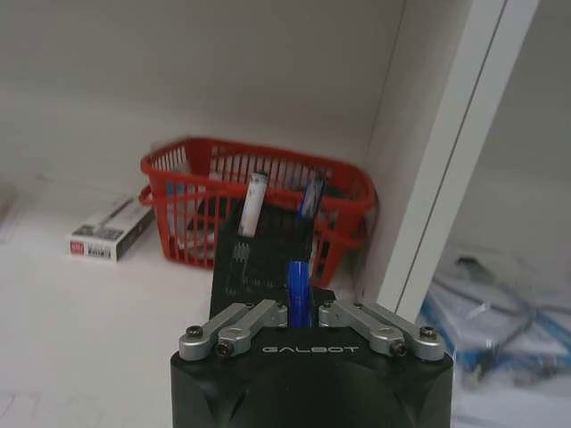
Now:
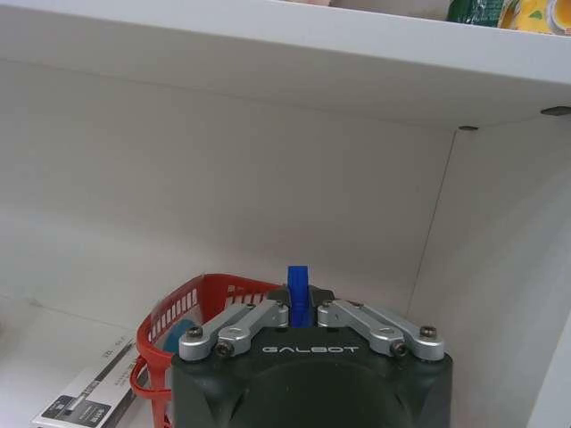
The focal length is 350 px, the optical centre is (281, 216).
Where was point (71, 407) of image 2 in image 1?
[93, 230]
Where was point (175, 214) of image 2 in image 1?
[159, 84]
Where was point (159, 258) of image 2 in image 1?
[148, 127]
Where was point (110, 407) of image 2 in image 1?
[123, 231]
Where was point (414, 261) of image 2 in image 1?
[369, 118]
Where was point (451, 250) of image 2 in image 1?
[394, 94]
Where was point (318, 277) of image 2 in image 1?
[289, 137]
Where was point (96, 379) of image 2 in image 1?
[109, 216]
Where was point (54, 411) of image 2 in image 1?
[81, 232]
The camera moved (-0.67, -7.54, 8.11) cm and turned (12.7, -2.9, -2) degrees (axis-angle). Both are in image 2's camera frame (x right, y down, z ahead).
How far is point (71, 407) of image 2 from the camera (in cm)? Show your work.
Match in image 1: (93, 230)
Lens distortion: small
Without the rotation = (93, 230) rotated by (-12.7, 2.9, 2) degrees = (108, 302)
Disparity in y = 302 − 407 = -105 px
Pixels from centre = 302 − 216 = 86 px
Depth = (focal length × move down − pixels from centre × move ahead) / disparity = (350 × (-7.54) − 86 × 8.11) / (-105) = (-2639 − 697.46) / (-105) = -3336.46 / (-105) = 31.8 cm
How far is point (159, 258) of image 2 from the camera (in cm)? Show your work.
Match in image 1: (148, 127)
Lens distortion: small
Without the rotation = (148, 127) rotated by (-12.7, 2.9, 2) degrees = (173, 203)
Disparity in y = 203 − 258 = -55 px
Pixels from centre = 203 − 216 = -13 px
Depth = (focal length × move down − pixels from centre × move ahead) / disparity = (350 × (-7.54) − (-13) × 8.11) / (-55) = (-2639 − (-105.43)) / (-55) = -2533.57 / (-55) = 46.1 cm
